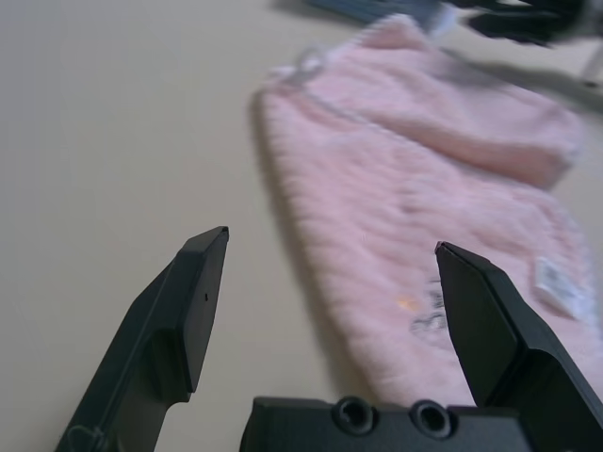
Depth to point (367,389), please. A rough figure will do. Around 175 mm
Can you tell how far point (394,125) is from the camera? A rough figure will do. Around 308 mm
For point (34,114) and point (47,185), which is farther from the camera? Point (34,114)
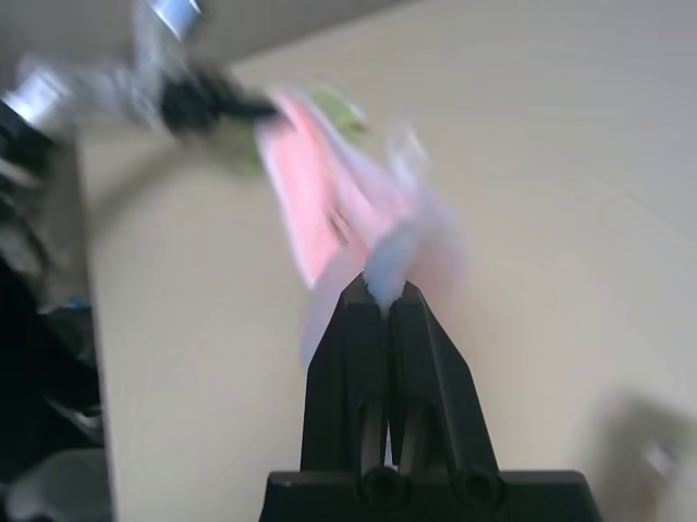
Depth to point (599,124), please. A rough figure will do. Around 490 mm
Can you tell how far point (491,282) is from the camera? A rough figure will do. Around 409 mm
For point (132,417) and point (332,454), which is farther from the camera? Point (132,417)
